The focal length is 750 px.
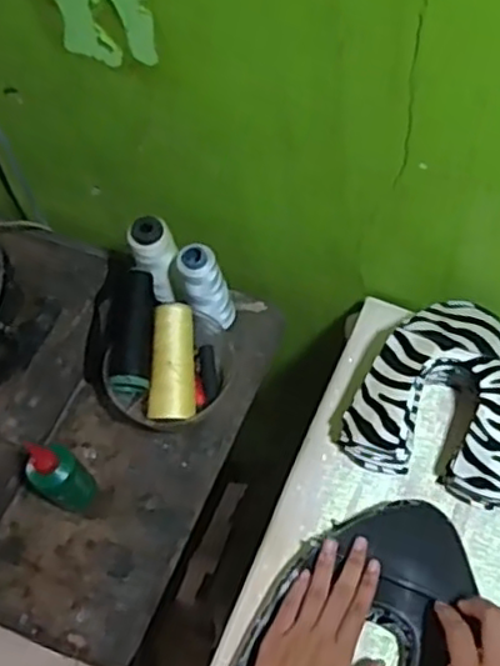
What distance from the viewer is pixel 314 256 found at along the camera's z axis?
2.576ft

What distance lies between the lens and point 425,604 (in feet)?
1.96

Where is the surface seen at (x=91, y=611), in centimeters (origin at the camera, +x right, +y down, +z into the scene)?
(-13.8, 24.8, 66.7)

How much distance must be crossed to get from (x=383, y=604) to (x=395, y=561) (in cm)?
3.6

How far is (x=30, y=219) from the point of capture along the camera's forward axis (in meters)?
0.91

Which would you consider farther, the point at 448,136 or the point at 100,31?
the point at 100,31

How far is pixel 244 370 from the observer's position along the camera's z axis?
766 millimetres

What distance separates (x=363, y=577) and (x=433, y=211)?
315mm

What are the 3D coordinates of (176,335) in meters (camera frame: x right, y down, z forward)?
(-0.067, 0.004, 0.720)

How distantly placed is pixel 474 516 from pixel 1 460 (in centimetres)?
44.6

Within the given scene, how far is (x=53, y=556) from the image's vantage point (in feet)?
2.30

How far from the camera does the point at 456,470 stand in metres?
0.64

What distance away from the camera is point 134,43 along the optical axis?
2.036 ft

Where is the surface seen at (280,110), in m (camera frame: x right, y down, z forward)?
(0.027, -0.180, 0.620)

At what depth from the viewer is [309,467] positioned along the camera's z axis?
699 millimetres

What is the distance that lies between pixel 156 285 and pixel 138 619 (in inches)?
12.62

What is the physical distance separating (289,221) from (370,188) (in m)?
0.12

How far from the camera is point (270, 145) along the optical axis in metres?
0.66

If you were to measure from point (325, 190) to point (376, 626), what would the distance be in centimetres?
38.6
